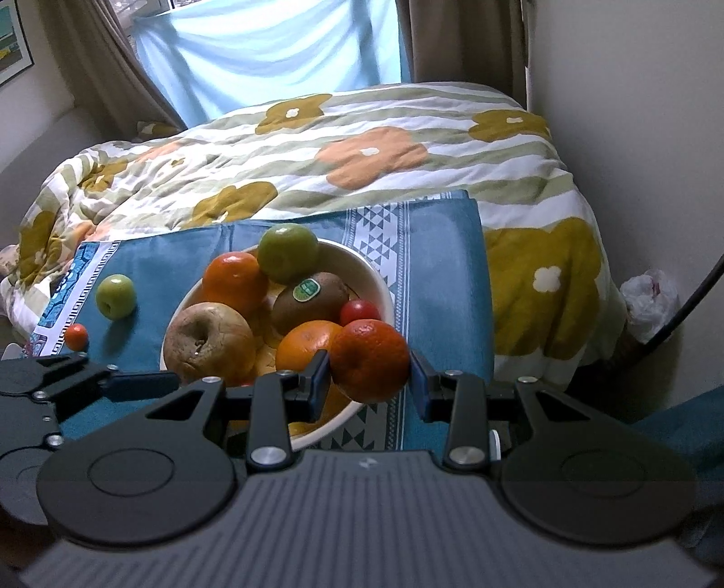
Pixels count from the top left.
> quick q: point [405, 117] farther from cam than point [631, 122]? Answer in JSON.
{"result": true}
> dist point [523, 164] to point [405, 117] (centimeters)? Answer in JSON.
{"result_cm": 41.7}
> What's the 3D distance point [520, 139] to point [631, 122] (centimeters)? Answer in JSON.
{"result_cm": 29.7}
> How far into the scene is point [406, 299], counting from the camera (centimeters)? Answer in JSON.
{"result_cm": 28.6}
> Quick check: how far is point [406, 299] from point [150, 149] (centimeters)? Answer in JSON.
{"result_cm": 144.6}
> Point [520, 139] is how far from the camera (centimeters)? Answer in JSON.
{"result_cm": 71.8}
